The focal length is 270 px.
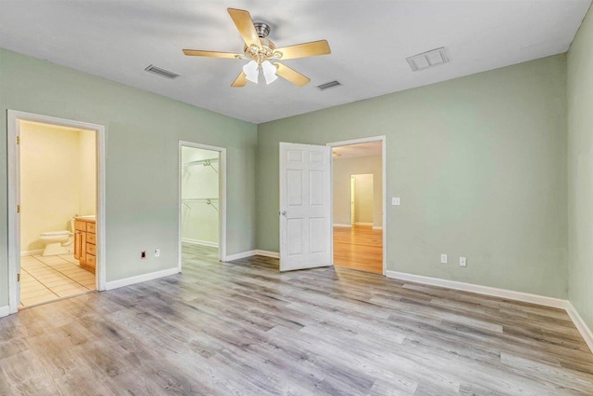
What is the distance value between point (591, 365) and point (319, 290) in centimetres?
245

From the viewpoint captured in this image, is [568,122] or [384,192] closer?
[568,122]

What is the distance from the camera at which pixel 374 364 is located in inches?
79.1

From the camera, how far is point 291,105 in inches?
186

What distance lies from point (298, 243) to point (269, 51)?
301 cm

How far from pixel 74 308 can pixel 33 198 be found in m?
4.28

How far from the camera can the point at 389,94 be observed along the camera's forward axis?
4.16m

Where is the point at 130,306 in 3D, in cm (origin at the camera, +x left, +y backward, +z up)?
(187, -310, -122)

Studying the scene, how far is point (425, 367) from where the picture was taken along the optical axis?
1971 mm

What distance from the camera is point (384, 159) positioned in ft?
14.0

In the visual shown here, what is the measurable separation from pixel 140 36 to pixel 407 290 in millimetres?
4156

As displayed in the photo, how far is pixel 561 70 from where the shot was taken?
300 cm

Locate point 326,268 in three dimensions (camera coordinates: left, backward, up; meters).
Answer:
(-0.51, -4.71, -1.22)

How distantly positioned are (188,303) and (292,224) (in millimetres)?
2022

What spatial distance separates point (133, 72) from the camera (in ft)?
11.2

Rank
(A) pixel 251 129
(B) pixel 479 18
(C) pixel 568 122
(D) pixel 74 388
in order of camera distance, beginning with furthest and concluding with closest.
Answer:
(A) pixel 251 129
(C) pixel 568 122
(B) pixel 479 18
(D) pixel 74 388

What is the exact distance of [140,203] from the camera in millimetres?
3948

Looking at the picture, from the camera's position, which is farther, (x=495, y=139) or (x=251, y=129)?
(x=251, y=129)

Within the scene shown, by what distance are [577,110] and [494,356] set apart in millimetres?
2424

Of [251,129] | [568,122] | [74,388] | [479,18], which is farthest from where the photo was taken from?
[251,129]

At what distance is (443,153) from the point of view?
12.2 feet

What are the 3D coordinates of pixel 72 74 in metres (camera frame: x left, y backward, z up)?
(2.70, -3.31, 1.49)

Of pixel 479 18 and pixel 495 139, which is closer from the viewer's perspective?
pixel 479 18
